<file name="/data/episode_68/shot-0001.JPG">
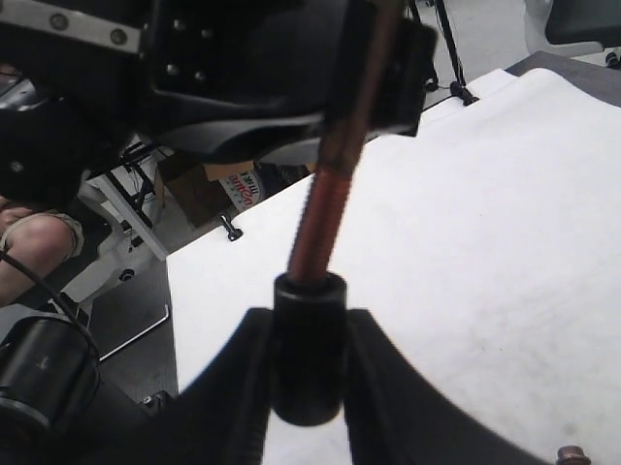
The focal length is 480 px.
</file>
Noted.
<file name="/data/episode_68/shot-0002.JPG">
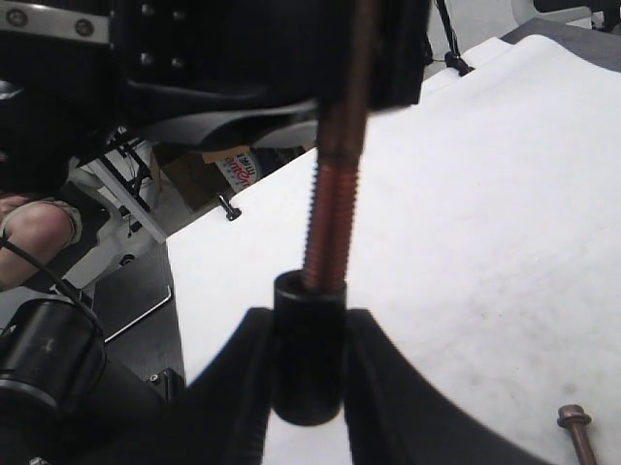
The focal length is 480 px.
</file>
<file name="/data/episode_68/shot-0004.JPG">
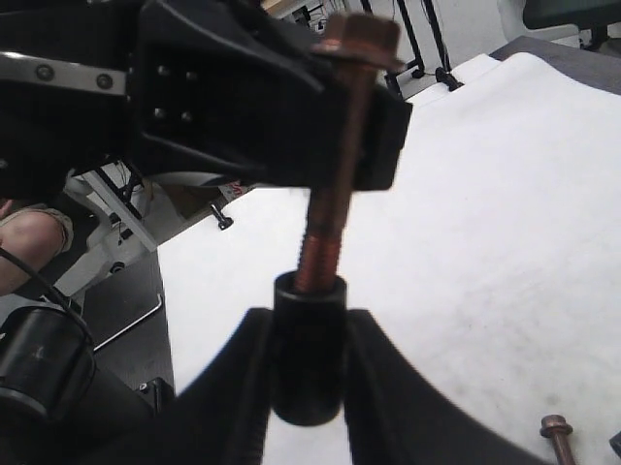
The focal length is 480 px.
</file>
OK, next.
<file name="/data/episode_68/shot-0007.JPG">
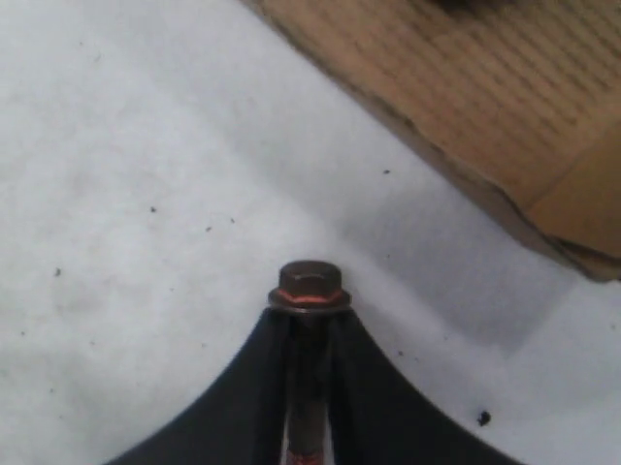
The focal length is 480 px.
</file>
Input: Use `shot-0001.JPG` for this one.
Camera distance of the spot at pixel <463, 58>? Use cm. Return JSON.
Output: {"result_cm": 247.3}
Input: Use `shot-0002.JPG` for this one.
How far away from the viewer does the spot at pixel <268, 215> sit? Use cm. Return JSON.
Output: {"result_cm": 66.6}
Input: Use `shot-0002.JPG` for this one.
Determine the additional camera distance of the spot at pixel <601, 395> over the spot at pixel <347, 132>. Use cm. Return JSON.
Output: {"result_cm": 23.5}
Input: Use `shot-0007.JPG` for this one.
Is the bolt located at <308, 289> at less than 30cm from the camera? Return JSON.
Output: {"result": true}
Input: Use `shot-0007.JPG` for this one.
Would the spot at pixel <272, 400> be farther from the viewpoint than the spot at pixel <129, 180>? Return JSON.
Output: {"result": false}
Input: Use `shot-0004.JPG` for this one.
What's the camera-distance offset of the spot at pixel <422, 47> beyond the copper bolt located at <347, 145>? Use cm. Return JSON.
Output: {"result_cm": 243.8}
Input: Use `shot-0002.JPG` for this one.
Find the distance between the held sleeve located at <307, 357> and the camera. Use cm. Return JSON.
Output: {"result_cm": 10.6}
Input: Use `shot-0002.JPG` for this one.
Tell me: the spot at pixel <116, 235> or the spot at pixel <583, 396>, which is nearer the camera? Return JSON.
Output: {"result": "spot at pixel <583, 396>"}
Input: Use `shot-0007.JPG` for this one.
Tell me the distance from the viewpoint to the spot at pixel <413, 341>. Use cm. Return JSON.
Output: {"result_cm": 13.2}
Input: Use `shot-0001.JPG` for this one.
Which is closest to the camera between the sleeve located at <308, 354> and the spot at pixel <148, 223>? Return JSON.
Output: {"result": "sleeve located at <308, 354>"}
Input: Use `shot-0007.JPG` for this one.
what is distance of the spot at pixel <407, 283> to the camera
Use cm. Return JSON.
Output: {"result_cm": 13.1}
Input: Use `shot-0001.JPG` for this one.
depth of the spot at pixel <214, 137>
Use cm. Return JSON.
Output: {"result_cm": 12.5}
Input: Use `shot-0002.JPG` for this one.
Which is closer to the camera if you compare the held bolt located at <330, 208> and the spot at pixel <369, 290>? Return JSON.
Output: {"result": "held bolt located at <330, 208>"}
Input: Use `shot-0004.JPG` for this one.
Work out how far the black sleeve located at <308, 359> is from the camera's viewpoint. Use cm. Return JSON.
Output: {"result_cm": 10.5}
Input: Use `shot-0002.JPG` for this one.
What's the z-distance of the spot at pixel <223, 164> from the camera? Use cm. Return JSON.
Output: {"result_cm": 205.7}
